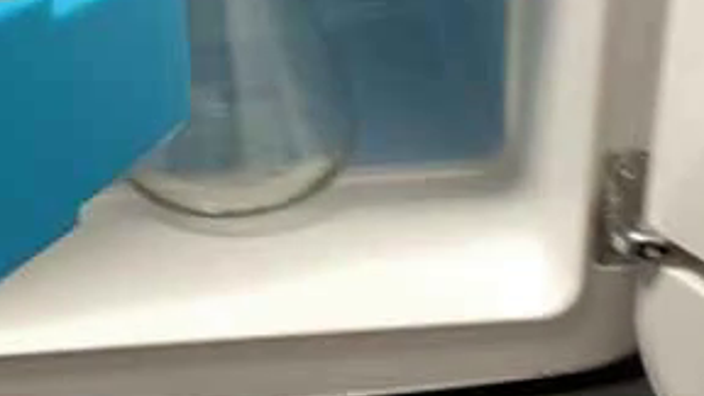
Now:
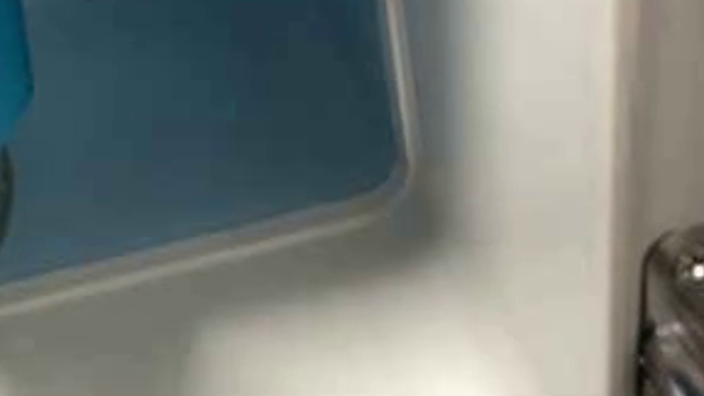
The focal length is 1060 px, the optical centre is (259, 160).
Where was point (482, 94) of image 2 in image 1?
[555, 97]
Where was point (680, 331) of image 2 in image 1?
[617, 200]
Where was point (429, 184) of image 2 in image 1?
[523, 152]
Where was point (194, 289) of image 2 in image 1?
[386, 188]
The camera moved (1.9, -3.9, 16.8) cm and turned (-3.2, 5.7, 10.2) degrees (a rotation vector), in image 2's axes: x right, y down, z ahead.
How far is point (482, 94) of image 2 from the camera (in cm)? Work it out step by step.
Match in image 1: (555, 97)
Lens distortion: small
With the camera's turn undone = (555, 97) rotated by (3.2, -5.7, -10.2) degrees = (425, -2)
Disparity in y = -2 - 94 = -96 px
Pixels from centre = -2 - 160 = -162 px
Depth = (focal length * move down - pixels from centre * move ahead) / disparity = (1060 * (-3.9) - (-162) * 16.8) / (-96) = (-4134 - (-2721.6)) / (-96) = -1412.4 / (-96) = 14.7 cm
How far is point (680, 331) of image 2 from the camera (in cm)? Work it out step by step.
Match in image 1: (617, 200)
Lens distortion: small
With the camera's turn undone = (617, 200) rotated by (3.2, -5.7, -10.2) degrees = (500, 88)
Disparity in y = 88 - 331 = -243 px
Pixels from centre = 88 - 160 = -72 px
Depth = (focal length * move down - pixels from centre * move ahead) / disparity = (1060 * (-3.9) - (-72) * 16.8) / (-243) = (-4134 - (-1209.6)) / (-243) = -2924.4 / (-243) = 12.0 cm
